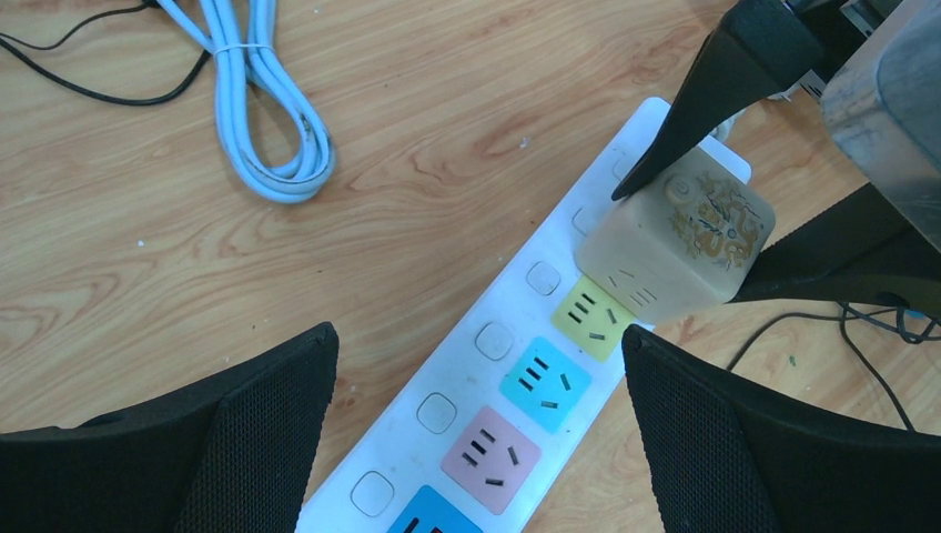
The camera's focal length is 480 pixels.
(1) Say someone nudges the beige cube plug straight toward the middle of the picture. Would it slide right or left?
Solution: left
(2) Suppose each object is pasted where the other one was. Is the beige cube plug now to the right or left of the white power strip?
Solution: left
